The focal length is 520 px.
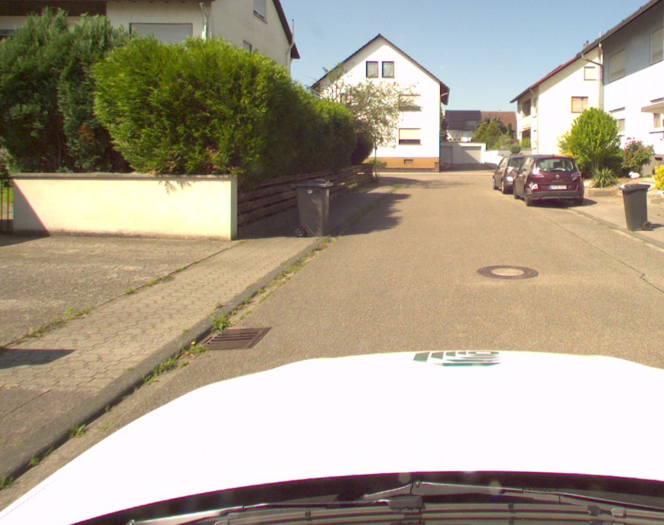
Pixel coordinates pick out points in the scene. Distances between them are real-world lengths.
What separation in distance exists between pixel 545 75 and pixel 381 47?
14.1 metres

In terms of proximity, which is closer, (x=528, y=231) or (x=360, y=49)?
(x=528, y=231)

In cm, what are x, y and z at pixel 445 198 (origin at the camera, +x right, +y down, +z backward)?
(402, -214, -1811)

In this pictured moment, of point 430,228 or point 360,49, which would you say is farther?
point 360,49

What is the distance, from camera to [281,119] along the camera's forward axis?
10970 millimetres

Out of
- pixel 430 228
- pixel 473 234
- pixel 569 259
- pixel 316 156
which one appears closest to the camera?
pixel 569 259

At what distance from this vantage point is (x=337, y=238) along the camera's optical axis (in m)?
10.1

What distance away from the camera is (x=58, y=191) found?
1049 cm

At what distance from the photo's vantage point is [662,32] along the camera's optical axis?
17.3 meters

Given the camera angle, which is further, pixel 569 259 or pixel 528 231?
pixel 528 231

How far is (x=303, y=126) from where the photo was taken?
1275 cm

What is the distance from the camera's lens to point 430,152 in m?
42.7

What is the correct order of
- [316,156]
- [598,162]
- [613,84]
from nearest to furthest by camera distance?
[316,156] → [598,162] → [613,84]

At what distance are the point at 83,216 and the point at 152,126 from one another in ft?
6.49

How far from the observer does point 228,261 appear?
8.26m

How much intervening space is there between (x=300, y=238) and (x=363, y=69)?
3597cm

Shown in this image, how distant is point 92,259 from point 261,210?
3.66 metres

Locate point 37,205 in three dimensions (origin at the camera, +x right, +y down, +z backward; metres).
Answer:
(-5.03, -1.11, -10.65)

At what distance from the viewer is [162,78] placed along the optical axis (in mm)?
9260

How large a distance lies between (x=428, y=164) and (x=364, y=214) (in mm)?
30630

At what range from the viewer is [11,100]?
11456 mm

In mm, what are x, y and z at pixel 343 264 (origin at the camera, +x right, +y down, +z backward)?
(211, 23, -7709)

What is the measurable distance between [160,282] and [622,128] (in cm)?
2309
